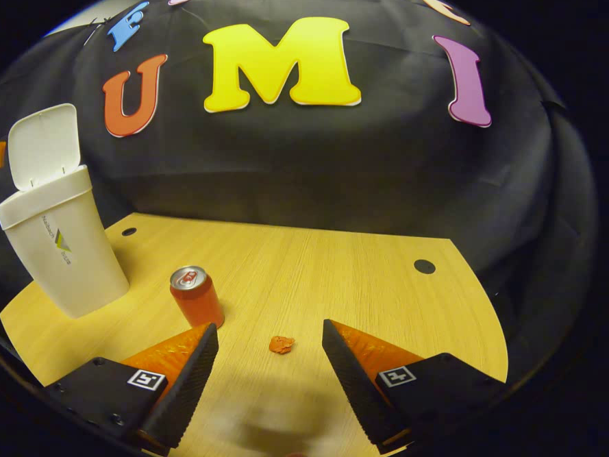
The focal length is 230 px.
- camera depth of the can at [196, 297]: 237mm
- which farther the crumpled paper at [281, 344] vs the surface at [154, 254]: The surface at [154, 254]
- distance from the can at [196, 297] to the crumpled paper at [281, 344]: 135mm
